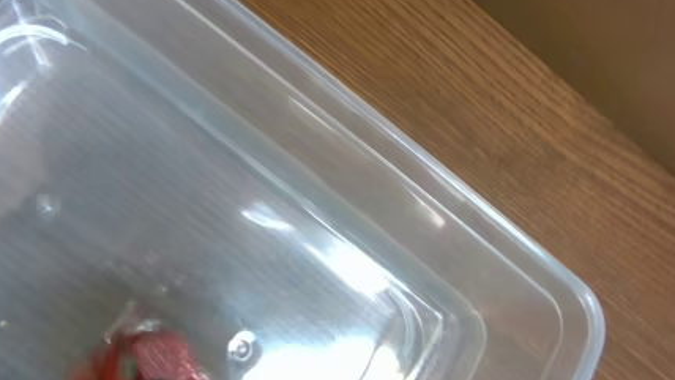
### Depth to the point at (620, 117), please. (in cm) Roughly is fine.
35 cm.

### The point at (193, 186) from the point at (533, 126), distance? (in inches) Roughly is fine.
9 in.

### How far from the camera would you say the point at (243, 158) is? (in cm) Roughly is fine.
28 cm.

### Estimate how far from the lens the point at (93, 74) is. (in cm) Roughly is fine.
27 cm.

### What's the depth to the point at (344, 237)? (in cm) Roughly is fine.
28 cm.

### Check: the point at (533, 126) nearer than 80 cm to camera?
Yes.

